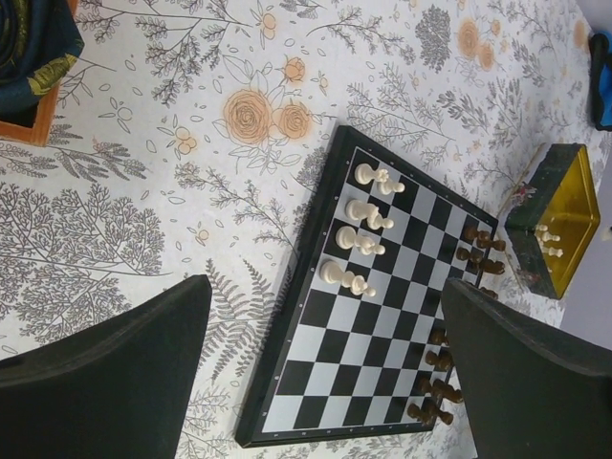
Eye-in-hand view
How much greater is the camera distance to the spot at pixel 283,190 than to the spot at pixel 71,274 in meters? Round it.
~0.08 m
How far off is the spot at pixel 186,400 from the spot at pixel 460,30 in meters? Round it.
~0.45 m
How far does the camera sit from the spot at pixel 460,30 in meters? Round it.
~0.43 m
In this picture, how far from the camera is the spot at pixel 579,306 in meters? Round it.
~0.77 m
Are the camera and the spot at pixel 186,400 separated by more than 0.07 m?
Yes
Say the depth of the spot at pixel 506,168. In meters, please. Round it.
~0.53 m
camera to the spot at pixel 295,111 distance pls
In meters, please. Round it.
~0.33 m
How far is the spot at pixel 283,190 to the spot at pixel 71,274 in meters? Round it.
~0.16 m
